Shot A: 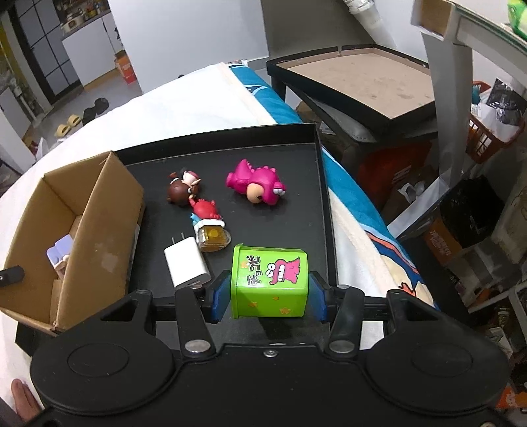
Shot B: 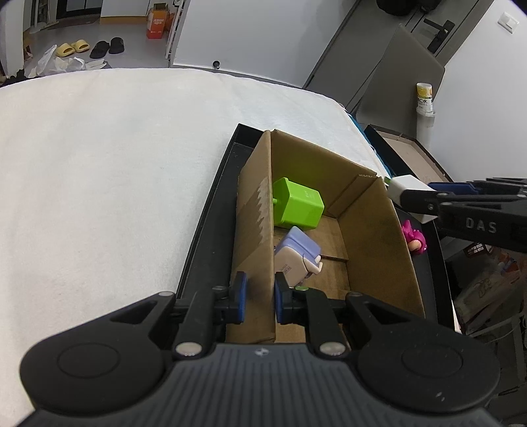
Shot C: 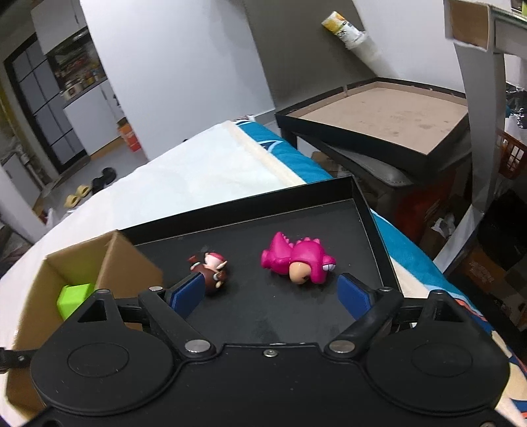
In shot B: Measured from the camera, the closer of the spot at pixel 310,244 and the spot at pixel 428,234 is the spot at pixel 310,244.
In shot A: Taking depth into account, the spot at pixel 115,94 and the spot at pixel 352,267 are eighty-nine inches apart.
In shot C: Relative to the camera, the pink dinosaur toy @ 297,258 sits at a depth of eight inches.
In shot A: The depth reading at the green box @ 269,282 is five inches.
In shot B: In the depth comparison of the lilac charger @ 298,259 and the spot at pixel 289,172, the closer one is the lilac charger @ 298,259.
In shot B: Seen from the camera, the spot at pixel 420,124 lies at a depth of thirty-one inches.
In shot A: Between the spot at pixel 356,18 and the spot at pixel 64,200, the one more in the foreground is the spot at pixel 64,200.
